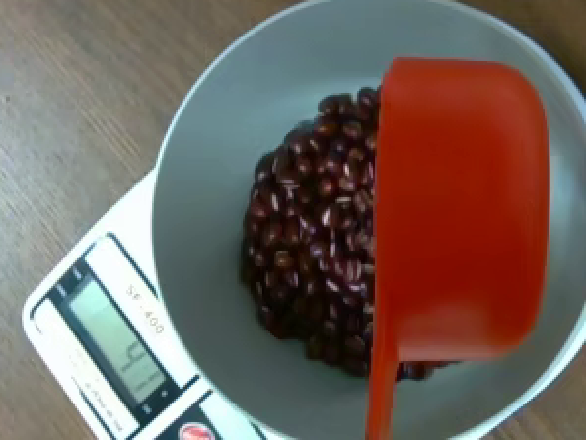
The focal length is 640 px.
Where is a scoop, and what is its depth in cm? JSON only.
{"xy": [464, 156], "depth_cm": 8.9}
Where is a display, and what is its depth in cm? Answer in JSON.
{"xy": [141, 375], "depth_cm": 24.7}
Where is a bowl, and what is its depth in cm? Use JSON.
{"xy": [320, 50], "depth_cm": 18.5}
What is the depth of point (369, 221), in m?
0.20
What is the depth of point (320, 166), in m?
0.20
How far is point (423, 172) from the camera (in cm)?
8.9
